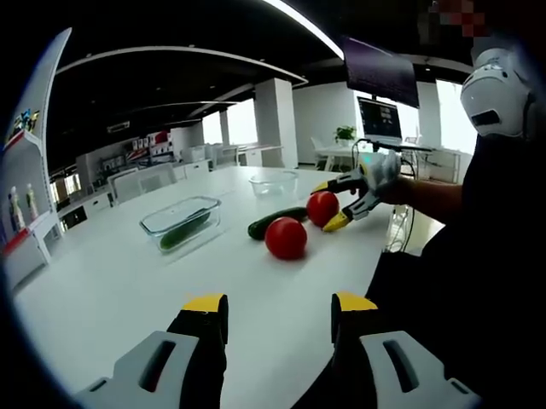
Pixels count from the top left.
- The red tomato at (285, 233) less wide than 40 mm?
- no
